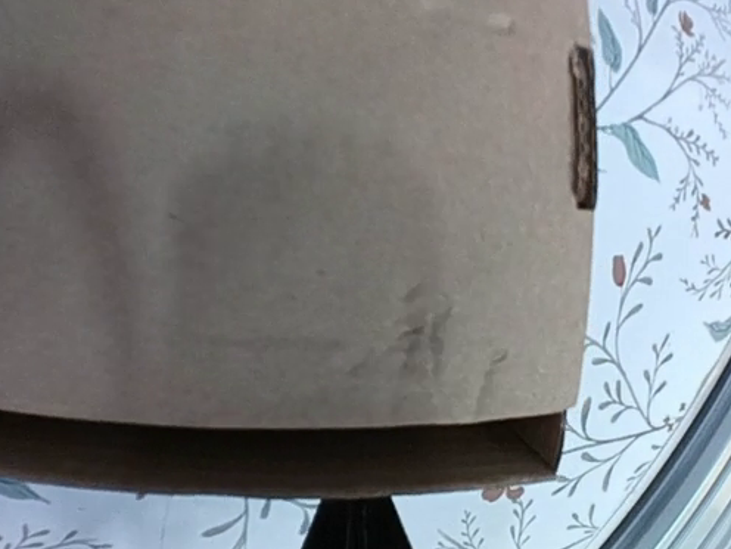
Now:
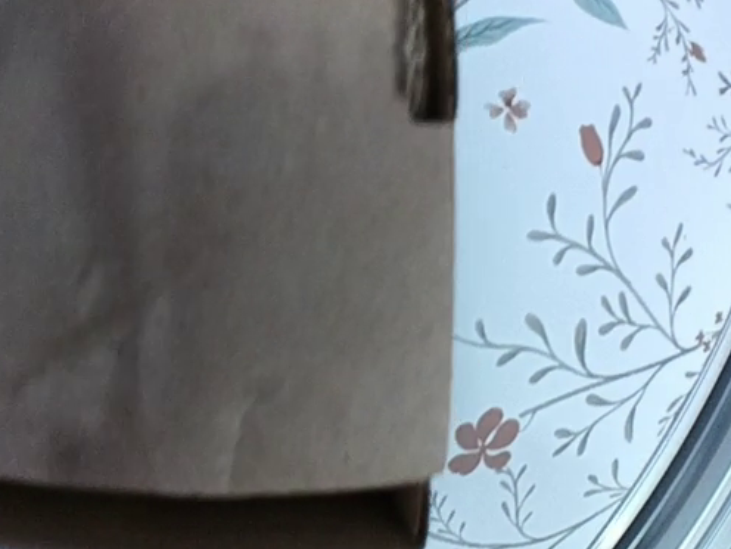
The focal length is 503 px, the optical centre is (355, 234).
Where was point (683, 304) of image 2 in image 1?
[658, 394]
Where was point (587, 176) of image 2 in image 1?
[611, 293]
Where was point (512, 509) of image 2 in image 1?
[516, 532]
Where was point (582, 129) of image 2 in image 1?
[615, 257]
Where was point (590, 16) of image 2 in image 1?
[636, 170]
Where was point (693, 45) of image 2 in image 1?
[703, 196]
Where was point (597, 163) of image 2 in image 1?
[620, 284]
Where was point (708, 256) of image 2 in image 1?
[682, 359]
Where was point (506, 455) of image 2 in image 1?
[521, 490]
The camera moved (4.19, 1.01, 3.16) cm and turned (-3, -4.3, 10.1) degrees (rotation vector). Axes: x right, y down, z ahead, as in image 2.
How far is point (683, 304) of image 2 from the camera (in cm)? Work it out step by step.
Same point in image 1: (658, 394)
Lens distortion: too large to triangulate
Depth by eye ≈ 12.6 cm
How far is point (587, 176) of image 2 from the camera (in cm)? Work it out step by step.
Same point in image 1: (611, 293)
Lens distortion: too large to triangulate
Depth by eye ≈ 11.8 cm
